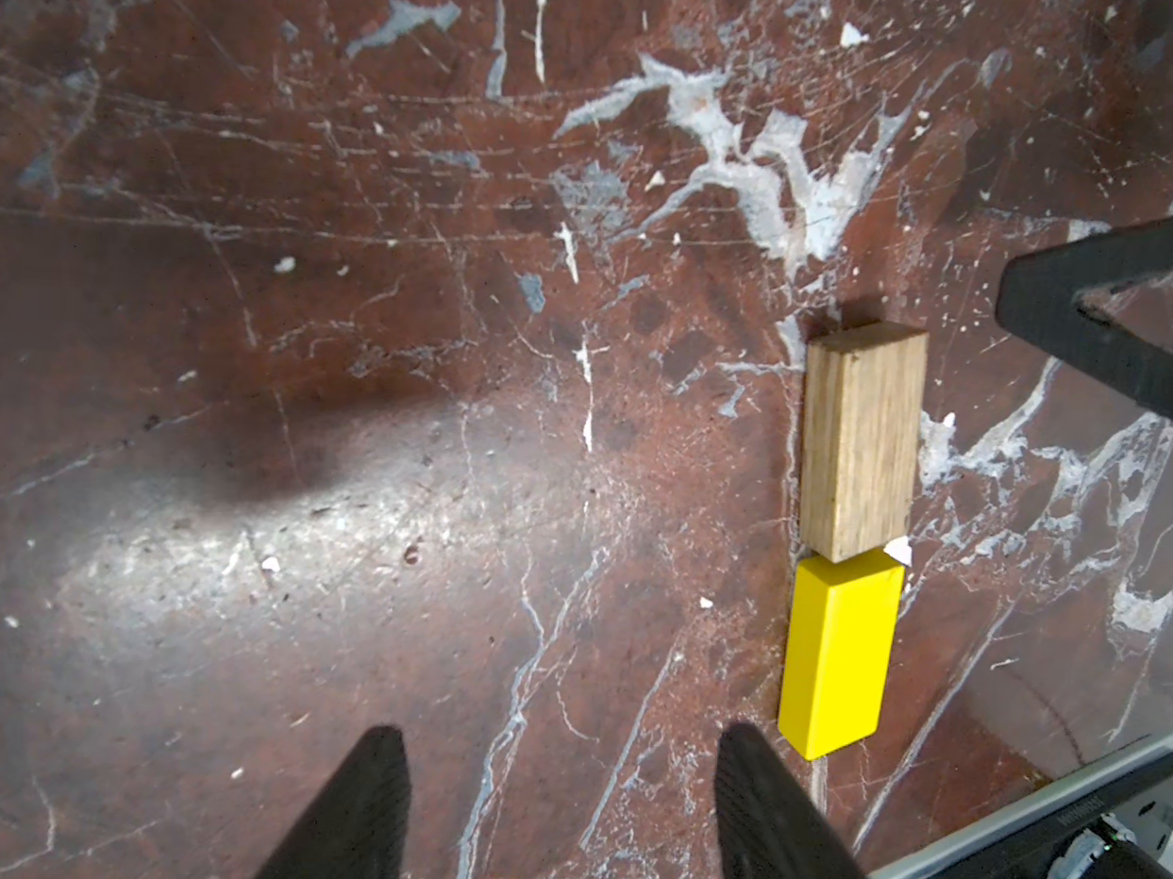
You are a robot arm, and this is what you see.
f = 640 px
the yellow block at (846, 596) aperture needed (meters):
0.03
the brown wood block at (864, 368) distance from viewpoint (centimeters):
16
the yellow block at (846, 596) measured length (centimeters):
6
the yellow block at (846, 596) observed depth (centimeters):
19
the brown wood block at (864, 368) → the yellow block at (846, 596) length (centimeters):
7
